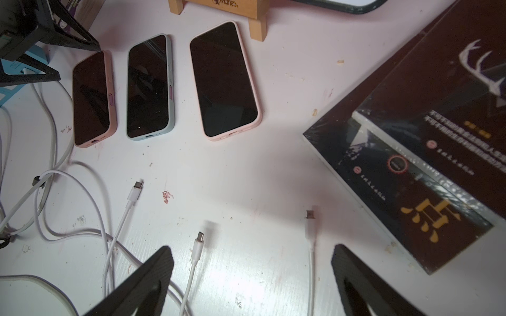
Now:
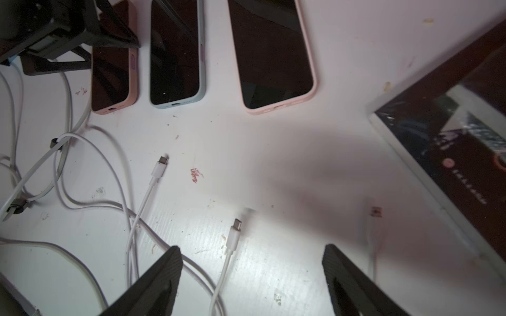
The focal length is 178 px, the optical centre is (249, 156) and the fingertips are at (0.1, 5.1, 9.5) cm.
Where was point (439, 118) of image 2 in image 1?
[349, 135]
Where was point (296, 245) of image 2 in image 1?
[252, 251]
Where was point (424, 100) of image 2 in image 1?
[337, 122]
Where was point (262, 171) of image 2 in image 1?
[222, 188]
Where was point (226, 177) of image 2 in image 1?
[193, 196]
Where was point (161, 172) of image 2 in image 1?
[137, 195]
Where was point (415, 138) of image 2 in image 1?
[333, 152]
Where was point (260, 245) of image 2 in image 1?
[222, 254]
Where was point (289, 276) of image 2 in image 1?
[247, 280]
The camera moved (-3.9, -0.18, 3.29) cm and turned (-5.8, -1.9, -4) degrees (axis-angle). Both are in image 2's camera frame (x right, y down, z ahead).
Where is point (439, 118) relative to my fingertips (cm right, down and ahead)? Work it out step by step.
Same point in image 1: (349, 135)
Lens distortion: small
Without the rotation = (349, 135) rotated by (5.8, 1.9, 4) degrees = (360, 123)
Parallax in x = 360 - 439 = -79 px
Pixels from centre = 360 - 249 = 111 px
Depth = (focal length * move right - pixels from centre * move ahead) / parallax = (178 * (-3.9) - 111 * 3.29) / (-79) = (-694.2 - 365.19) / (-79) = -1059.39 / (-79) = 13.4 cm
Right of the camera ~ 14.4 cm
Down from the camera ~ -2.7 cm
Offset = (right, down, depth) - fingertips = (14.4, -2.7, 13.4) - (0.1, 5.1, 9.5) = (14.3, -7.8, 3.9) cm
Between the fingers? no
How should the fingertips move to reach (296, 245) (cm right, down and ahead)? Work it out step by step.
Same point in image 1: (252, 251)
Lens distortion: small
Without the rotation = (252, 251) rotated by (5.8, 1.9, 4) degrees = (252, 229)
Parallax in x = 252 - 296 = -44 px
Pixels from centre = 252 - 249 = 3 px
Depth = (focal length * move right - pixels from centre * move ahead) / parallax = (178 * (-3.9) - 3 * 3.29) / (-44) = (-694.2 - 9.87) / (-44) = -704.07 / (-44) = 16.0 cm
Right of the camera ~ 4.3 cm
Down from the camera ~ 7.5 cm
Offset = (right, down, depth) - fingertips = (4.3, 7.5, 16.0) - (0.1, 5.1, 9.5) = (4.2, 2.4, 6.5) cm
Between the fingers? no
